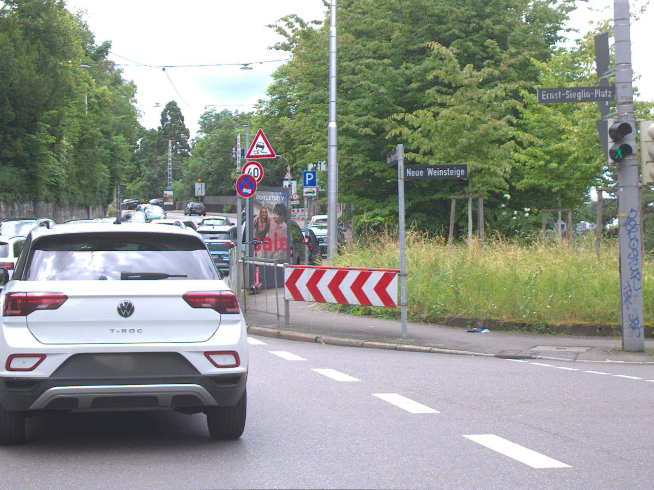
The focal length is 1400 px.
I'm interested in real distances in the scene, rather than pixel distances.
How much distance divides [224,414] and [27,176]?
58229mm

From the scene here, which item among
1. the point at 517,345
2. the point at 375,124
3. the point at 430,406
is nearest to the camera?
the point at 430,406

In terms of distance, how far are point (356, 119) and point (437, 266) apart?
47.6 ft

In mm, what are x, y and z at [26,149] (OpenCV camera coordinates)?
(-14126, -4463, 65569)

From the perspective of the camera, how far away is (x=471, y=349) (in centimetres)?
1907

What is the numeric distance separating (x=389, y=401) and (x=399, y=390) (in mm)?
715

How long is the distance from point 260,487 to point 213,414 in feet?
2.54

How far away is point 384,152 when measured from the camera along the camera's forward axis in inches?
1540

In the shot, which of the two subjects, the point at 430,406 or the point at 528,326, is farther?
the point at 528,326

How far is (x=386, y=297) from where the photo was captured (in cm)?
2027

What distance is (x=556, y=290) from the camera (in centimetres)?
2172

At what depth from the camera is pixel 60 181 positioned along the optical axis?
242ft

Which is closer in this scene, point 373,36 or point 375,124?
point 375,124

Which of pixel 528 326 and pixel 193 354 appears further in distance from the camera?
pixel 528 326

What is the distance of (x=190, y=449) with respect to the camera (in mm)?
9192

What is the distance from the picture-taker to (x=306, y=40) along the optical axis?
4269 centimetres

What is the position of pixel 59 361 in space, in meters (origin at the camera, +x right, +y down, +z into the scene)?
(-1.66, 0.72, 8.65)

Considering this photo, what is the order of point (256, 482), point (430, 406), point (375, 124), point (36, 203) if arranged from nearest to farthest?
point (256, 482)
point (430, 406)
point (375, 124)
point (36, 203)

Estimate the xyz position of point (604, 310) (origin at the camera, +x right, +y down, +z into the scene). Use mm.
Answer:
(4180, 978, 21206)

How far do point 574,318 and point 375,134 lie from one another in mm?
19121

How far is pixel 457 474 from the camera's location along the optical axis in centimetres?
867

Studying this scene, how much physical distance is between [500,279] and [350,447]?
12755 millimetres

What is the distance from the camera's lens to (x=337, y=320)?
878 inches
